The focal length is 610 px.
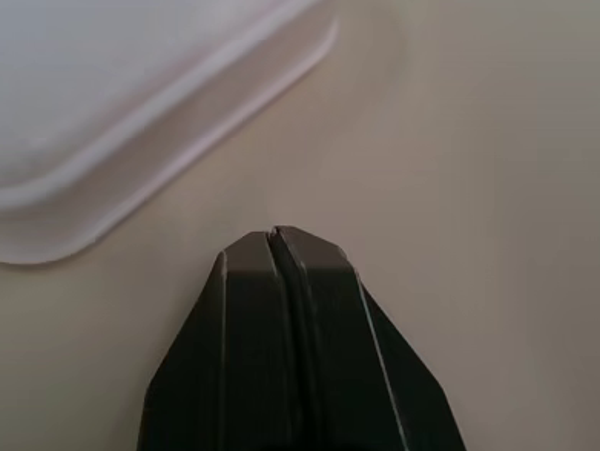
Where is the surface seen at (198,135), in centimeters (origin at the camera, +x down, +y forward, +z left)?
(-1.5, 10.3, 1.7)

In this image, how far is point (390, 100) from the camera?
0.13m

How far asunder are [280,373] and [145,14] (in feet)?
0.19

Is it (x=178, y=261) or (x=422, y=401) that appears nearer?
(x=422, y=401)

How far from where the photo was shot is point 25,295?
0.09 metres

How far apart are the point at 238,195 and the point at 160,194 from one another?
1.4 cm

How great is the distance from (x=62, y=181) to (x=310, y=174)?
55 mm

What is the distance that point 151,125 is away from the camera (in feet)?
0.27

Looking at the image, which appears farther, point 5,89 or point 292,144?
point 292,144

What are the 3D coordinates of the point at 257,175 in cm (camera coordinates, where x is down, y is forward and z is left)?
(-0.9, 10.9, 0.8)

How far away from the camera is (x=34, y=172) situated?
7.4cm

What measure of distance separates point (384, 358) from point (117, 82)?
49 millimetres

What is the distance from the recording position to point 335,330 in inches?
2.59

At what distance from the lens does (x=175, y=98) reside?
3.28 inches

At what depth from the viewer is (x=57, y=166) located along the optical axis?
0.07 metres

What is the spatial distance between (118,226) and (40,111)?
2.8 centimetres

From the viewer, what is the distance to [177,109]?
0.283 feet

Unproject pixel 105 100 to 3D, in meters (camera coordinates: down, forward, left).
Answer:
(-0.016, 0.077, 0.026)

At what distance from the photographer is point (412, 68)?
130mm

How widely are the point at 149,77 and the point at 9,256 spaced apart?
0.124 ft
